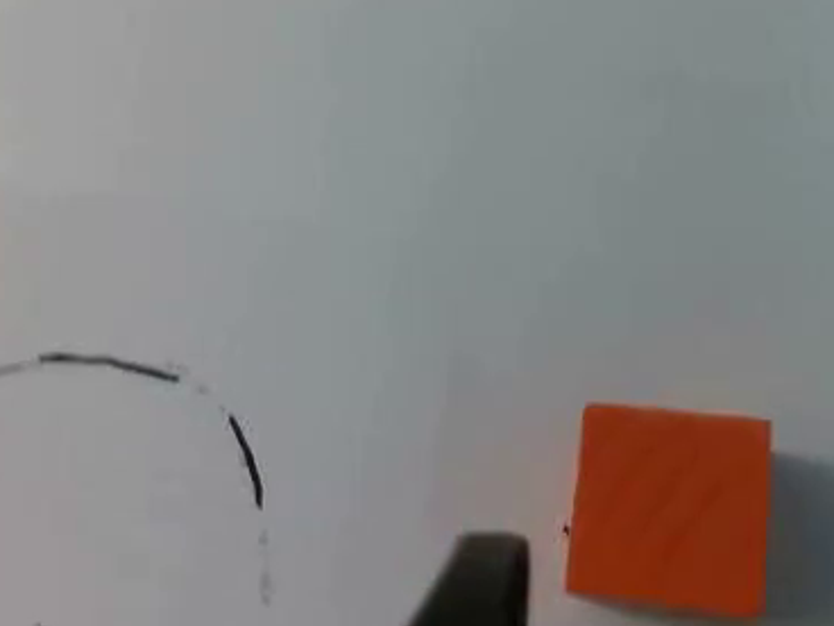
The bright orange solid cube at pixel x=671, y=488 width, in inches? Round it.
2 in
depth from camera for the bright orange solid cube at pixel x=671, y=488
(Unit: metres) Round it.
0.33 m
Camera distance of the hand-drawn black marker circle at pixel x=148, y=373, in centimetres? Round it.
42 cm
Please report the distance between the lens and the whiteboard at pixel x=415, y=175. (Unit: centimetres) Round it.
43 cm
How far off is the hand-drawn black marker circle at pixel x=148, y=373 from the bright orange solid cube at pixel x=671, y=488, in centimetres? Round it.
18 cm
